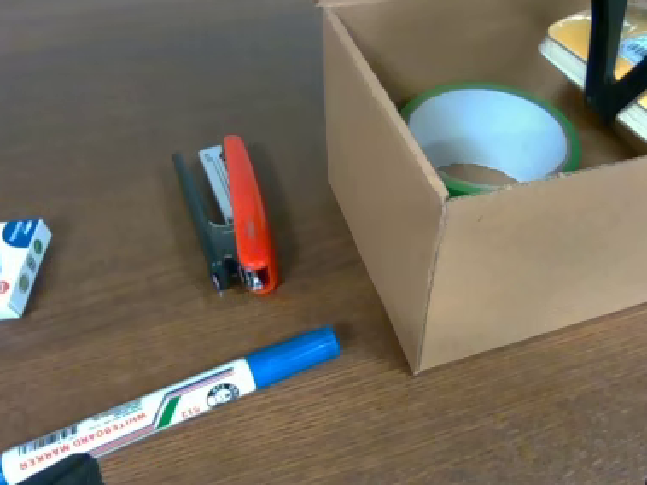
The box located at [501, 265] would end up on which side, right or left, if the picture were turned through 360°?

Right

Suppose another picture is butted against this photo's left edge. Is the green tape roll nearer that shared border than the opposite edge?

No

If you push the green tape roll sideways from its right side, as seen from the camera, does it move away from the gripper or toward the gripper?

Toward the gripper

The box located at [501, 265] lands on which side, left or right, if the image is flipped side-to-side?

Left

